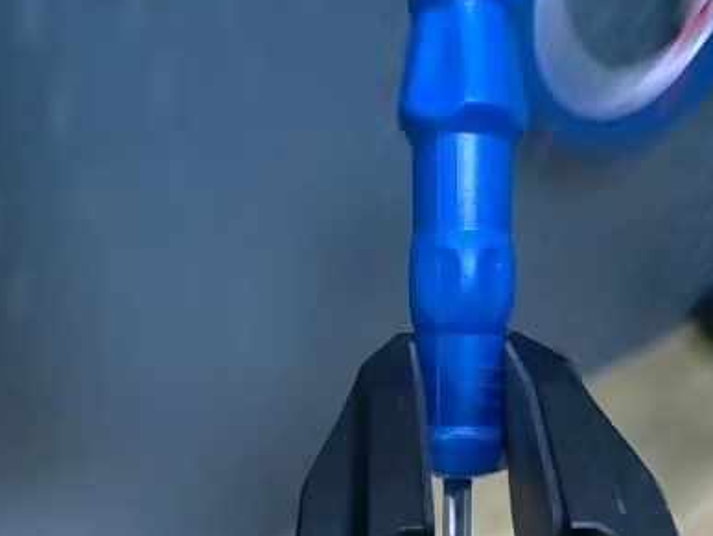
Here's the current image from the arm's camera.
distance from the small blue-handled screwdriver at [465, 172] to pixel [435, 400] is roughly 3.7 cm
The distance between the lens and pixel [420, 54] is 12.1 cm.
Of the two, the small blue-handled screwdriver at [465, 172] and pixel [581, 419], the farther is the small blue-handled screwdriver at [465, 172].
